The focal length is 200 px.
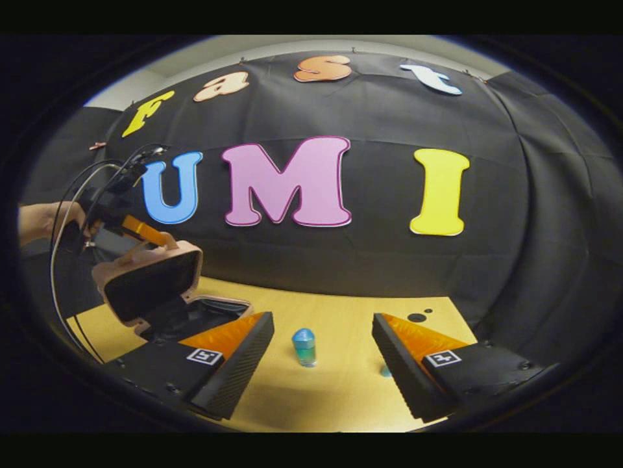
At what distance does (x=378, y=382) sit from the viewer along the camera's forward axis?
0.780 feet

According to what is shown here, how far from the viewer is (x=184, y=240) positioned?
2.114 feet

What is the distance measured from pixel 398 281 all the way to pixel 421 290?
96 mm

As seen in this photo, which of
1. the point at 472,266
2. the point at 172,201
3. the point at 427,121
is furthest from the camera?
the point at 172,201

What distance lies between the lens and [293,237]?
551mm

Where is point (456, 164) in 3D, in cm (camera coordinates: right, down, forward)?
(38.4, -22.9, 37.8)

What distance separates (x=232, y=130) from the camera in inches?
18.28

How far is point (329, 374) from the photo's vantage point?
282mm

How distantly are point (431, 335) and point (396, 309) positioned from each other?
498 mm

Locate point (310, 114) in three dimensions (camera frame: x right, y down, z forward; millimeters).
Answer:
(-9, -362, 419)

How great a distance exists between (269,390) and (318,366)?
0.12 meters

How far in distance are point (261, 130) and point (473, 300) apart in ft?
3.12

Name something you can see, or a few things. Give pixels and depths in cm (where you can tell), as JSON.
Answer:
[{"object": "suitcase lid", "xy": [150, 281]}, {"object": "table", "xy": [335, 383], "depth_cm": 25.2}, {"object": "blue-green skin care tube", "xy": [304, 346], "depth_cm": 26.8}]

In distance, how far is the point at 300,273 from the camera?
1.951ft

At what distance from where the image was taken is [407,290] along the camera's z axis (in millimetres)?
543

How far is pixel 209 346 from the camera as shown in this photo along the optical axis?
7.7 cm

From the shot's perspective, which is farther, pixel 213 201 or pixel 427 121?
pixel 213 201

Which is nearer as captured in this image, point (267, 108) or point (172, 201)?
point (267, 108)
